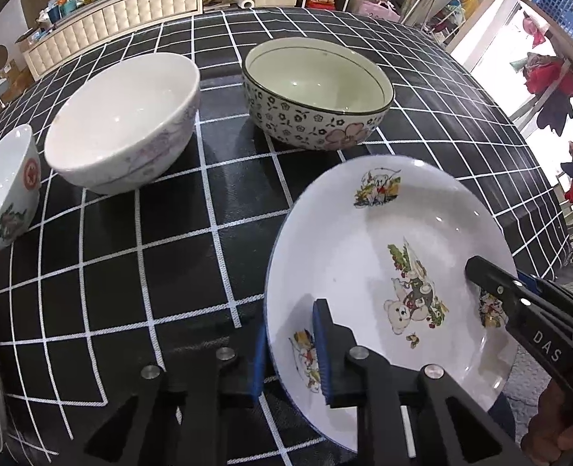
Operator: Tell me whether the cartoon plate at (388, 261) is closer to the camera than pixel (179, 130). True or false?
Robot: false
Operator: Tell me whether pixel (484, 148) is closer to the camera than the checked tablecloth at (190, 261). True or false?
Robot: false
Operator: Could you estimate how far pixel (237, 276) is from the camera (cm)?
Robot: 13.2 cm
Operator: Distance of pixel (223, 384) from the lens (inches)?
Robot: 2.5 in
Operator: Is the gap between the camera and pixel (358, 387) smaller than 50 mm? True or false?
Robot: false
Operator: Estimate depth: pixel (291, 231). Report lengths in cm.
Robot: 10.9 cm
